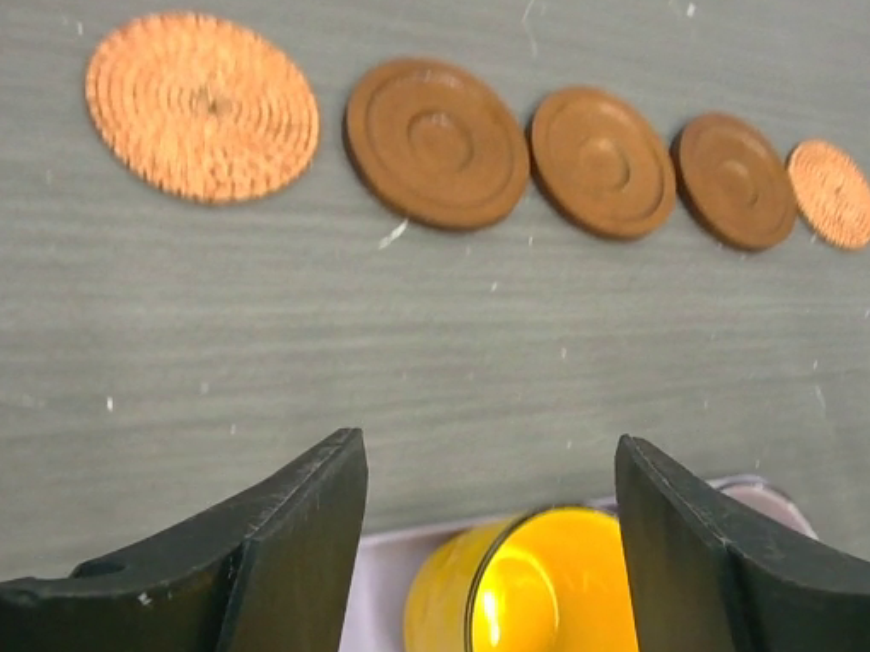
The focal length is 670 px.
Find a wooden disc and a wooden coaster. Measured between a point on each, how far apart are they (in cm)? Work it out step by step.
Wooden disc: at (435, 144), depth: about 37.7 cm
Wooden coaster: at (203, 110), depth: about 32.4 cm
Difference in the image plane: about 10.9 cm
Depth difference = 37.7 - 32.4 = 5.3 cm
Straight-line distance = sqrt(difference in the image plane^2 + depth difference^2) = sqrt(10.9^2 + 5.3^2) = 12.1 cm
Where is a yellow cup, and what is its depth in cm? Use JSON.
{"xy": [519, 618], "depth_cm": 30.8}
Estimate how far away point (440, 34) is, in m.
0.412
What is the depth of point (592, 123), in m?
0.434
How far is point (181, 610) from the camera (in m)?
0.062
